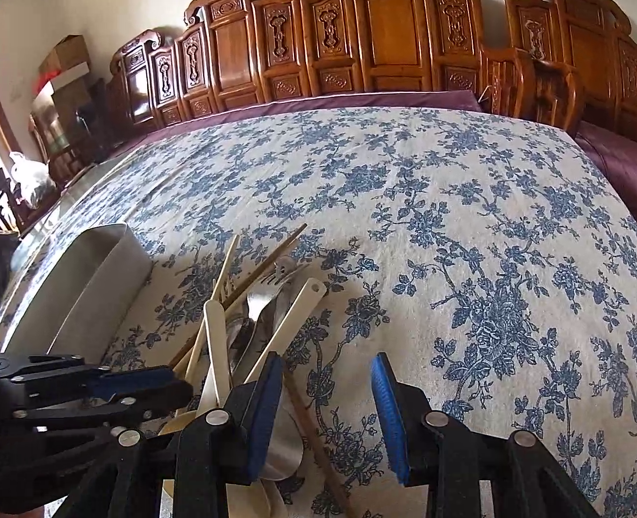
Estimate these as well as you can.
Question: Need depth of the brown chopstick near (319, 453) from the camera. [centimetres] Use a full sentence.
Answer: From the lens, the brown chopstick near (319, 453) is about 13.6 cm away.

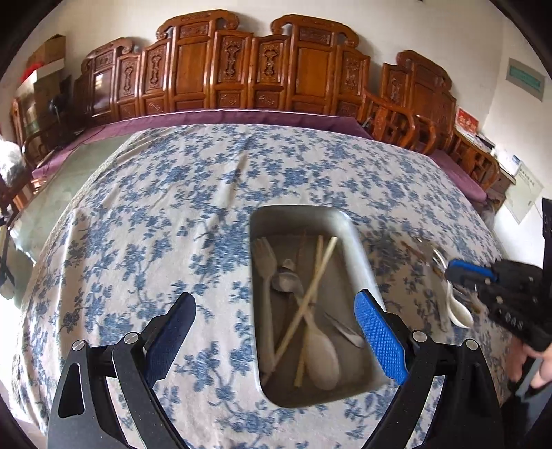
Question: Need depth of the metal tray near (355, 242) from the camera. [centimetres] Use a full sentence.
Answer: From the lens, the metal tray near (355, 242) is about 22.9 cm away.

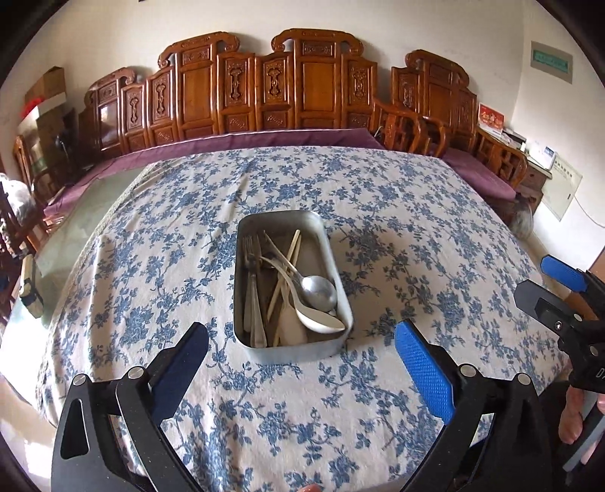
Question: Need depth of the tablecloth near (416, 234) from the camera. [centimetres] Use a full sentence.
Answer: From the lens, the tablecloth near (416, 234) is about 40.5 cm away.

